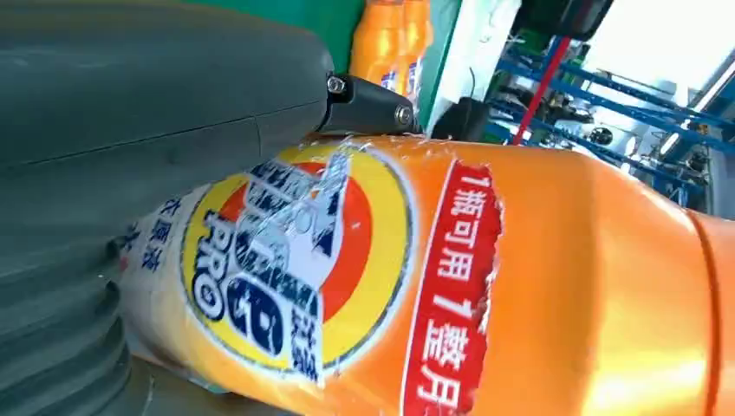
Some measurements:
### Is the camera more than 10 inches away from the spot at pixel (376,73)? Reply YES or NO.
YES

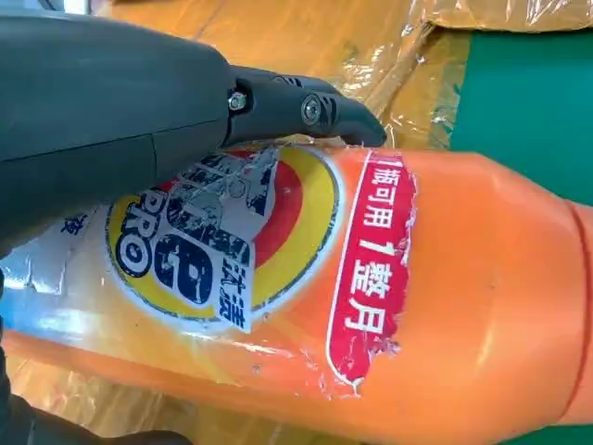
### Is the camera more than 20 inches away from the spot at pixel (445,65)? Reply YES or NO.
NO

